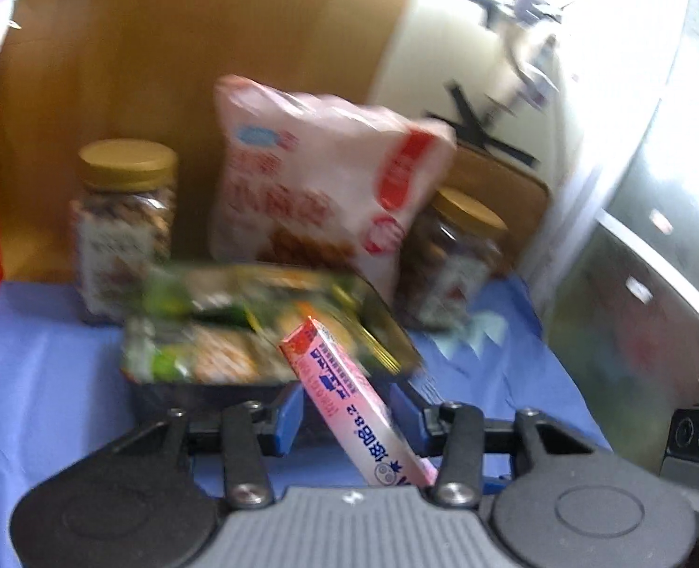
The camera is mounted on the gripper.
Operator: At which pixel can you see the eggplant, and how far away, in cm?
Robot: I can't tell, because I don't see any eggplant.
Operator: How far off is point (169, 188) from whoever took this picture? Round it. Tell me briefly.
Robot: Depth: 26 cm.
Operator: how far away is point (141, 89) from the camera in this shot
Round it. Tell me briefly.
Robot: Roughly 24 cm from the viewpoint.
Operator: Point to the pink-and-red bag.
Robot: (325, 192)
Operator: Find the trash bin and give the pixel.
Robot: I don't see any trash bin in this image.
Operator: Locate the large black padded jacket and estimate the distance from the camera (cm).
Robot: I can't tell, because I don't see any large black padded jacket.
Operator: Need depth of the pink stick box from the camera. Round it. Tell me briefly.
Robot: Somewhere near 13 cm.
